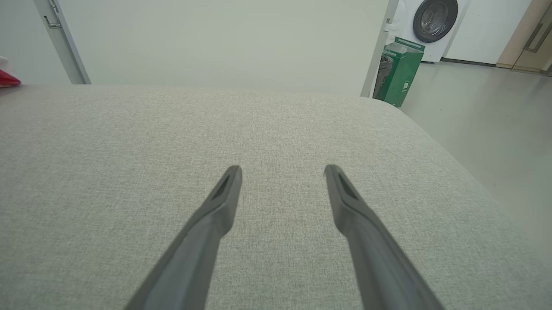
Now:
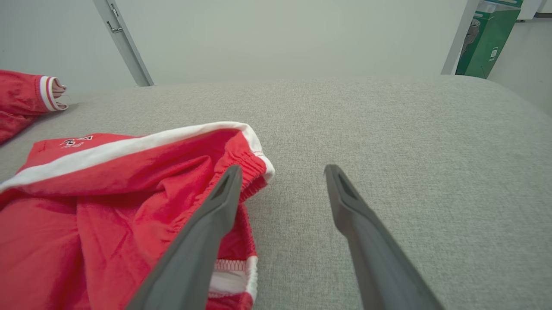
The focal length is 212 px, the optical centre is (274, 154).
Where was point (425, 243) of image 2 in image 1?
[311, 202]
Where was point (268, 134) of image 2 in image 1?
[203, 129]
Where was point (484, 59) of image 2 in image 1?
[399, 89]
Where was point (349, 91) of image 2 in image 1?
[277, 101]
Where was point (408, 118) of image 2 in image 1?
[317, 123]
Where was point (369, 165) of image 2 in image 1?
[281, 153]
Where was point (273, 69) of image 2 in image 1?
[219, 81]
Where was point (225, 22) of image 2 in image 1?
[174, 32]
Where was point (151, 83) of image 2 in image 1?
[87, 82]
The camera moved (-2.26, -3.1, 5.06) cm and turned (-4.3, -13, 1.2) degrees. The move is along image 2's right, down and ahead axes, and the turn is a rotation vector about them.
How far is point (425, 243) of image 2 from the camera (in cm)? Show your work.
Same point in image 1: (311, 202)
Lens distortion: small
Without the rotation = (311, 202) rotated by (4.3, 13, -1.2) degrees = (364, 187)
Disparity in x = 364 − 425 = -61 px
Pixels from centre = 364 − 274 = 90 px
Depth = (focal length × move right − pixels from centre × move ahead) ÷ disparity = (212 × (-2.26) − 90 × 5.06) ÷ (-61) = (-479.12 − 455.4) ÷ (-61) = -934.52 ÷ (-61) = 15.3 cm
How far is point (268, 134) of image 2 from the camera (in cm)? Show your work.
Same point in image 1: (203, 129)
Lens distortion: small
Without the rotation = (203, 129) rotated by (4.3, 13, -1.2) degrees = (252, 115)
Disparity in y = 115 − 134 = -19 px
Pixels from centre = 115 − 154 = -39 px
Depth = (focal length × move down − pixels from centre × move ahead) ÷ disparity = (212 × (-3.1) − (-39) × 5.06) ÷ (-19) = (-657.2 − (-197.34)) ÷ (-19) = -459.86 ÷ (-19) = 24.2 cm
